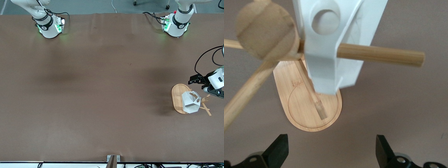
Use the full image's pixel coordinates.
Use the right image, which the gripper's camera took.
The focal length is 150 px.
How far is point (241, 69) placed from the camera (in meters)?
0.335

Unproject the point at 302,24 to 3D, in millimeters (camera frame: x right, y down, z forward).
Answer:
(-21, -38, 98)

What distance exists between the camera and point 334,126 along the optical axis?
393 millimetres

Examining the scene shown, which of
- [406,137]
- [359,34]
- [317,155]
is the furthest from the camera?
[406,137]

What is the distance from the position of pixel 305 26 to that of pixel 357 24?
3.6 cm

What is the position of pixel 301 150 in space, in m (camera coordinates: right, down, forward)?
(-0.088, 0.171, 0.388)

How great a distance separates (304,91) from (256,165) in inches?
10.21

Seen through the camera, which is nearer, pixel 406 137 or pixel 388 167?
pixel 388 167

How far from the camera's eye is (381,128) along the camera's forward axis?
0.421m

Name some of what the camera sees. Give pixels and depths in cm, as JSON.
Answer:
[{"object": "cup", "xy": [332, 38], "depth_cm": 9.1}, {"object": "horizontal peg", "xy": [383, 55], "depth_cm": 8.7}]

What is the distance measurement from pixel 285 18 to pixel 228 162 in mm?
100

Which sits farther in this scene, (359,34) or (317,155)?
(317,155)

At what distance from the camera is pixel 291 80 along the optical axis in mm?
346

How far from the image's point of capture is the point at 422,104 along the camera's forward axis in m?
0.433

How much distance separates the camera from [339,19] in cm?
9.7

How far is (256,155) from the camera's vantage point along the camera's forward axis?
112 mm

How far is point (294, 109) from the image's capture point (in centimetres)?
35.9

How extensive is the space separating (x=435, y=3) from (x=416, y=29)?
0.082 meters
